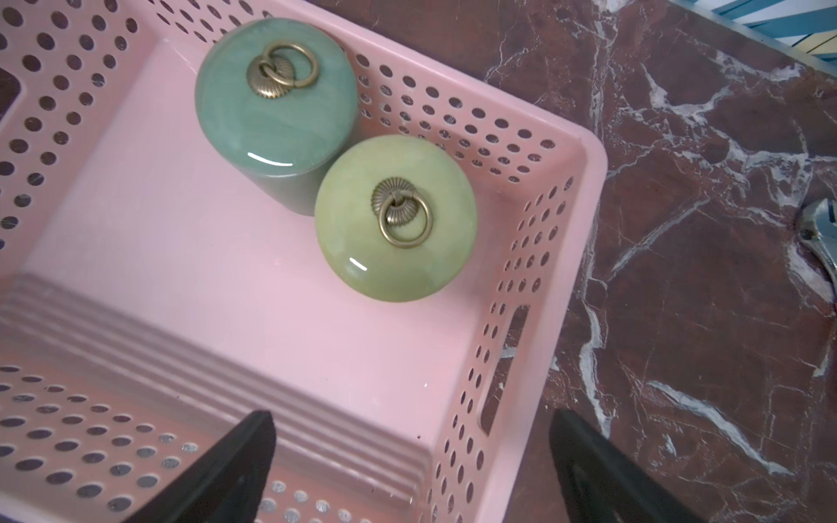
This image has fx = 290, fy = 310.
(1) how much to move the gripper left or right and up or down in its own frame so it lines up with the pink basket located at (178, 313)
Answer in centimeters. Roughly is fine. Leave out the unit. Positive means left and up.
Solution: 17, -4
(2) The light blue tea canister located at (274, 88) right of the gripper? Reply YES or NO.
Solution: NO
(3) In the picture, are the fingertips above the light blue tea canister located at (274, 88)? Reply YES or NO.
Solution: NO
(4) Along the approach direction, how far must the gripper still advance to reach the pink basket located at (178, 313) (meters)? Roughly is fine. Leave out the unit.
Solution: 0.11
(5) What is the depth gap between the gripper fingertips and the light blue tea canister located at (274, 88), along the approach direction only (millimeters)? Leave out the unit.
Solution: 92
